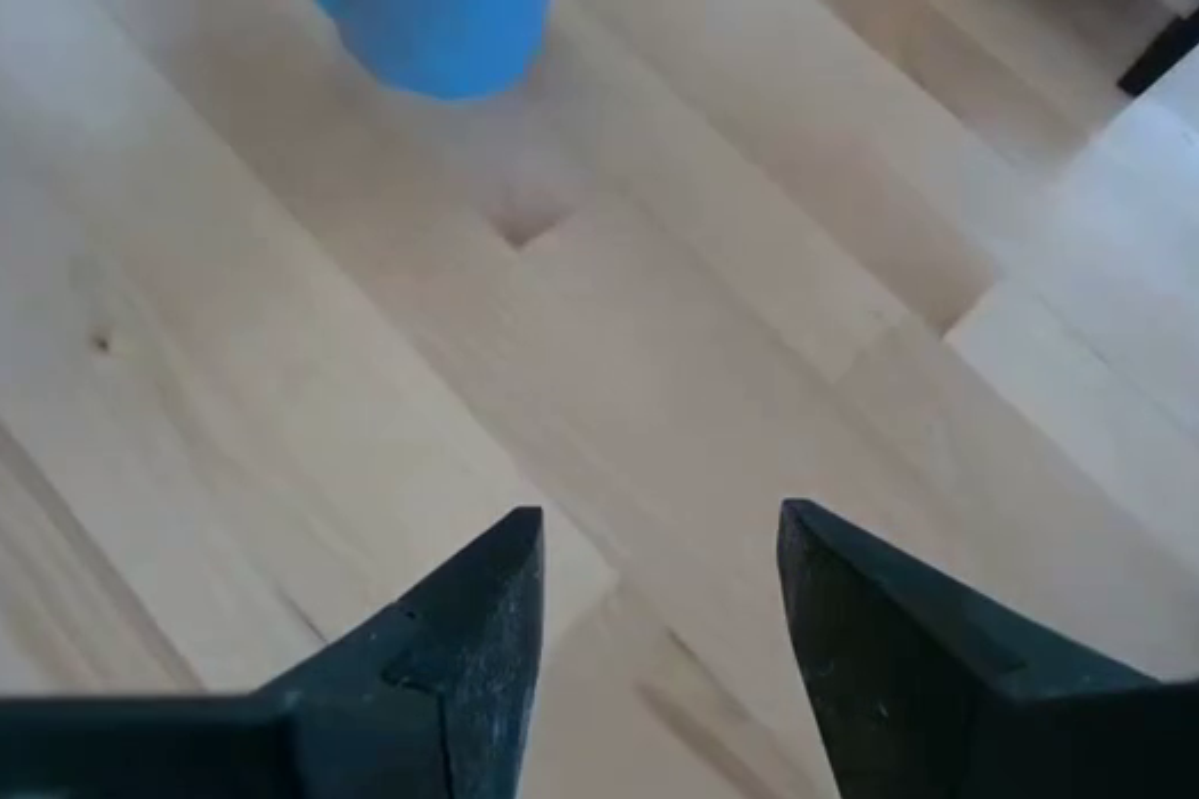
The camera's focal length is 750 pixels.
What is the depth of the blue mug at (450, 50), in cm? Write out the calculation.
Real span ≈ 6.4 cm
Endpoints: (350, 50), (537, 50)
Span in pixels = 537 − 350 = 187 px
Depth = focal length × real span / span in pixels = 750 × 6.4 / 187 = 25.7 cm
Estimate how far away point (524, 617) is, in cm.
8.7
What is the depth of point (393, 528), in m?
0.20
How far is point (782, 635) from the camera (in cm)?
20.4
